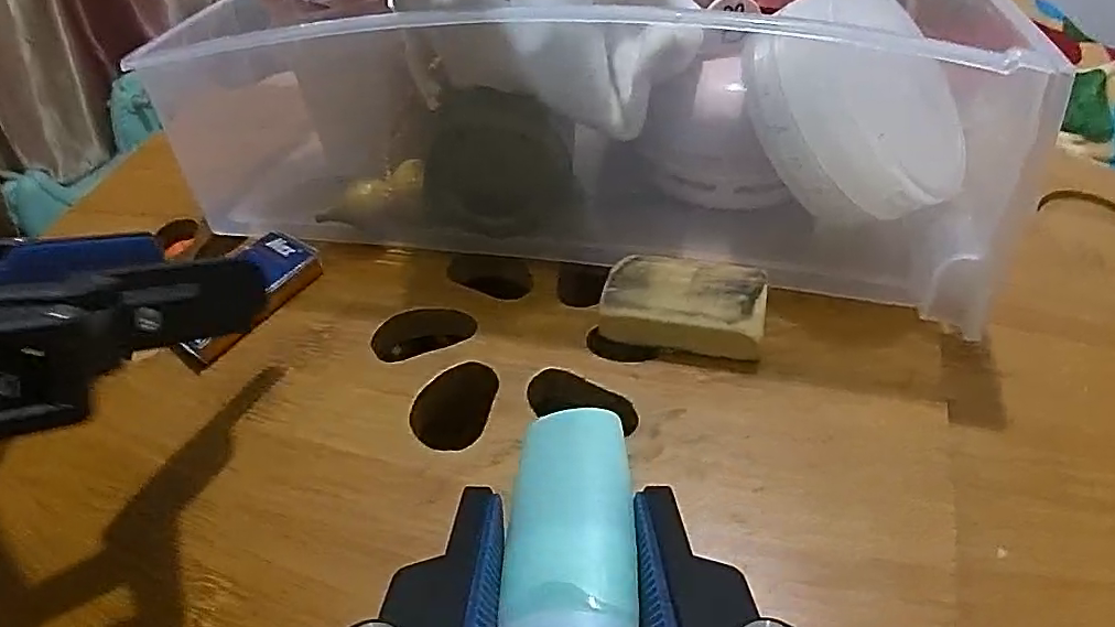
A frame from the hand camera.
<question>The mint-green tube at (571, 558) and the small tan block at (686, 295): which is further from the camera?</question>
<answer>the small tan block</answer>
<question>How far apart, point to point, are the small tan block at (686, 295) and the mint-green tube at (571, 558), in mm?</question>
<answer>80mm</answer>
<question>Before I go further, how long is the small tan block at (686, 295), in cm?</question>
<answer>4.0cm</answer>
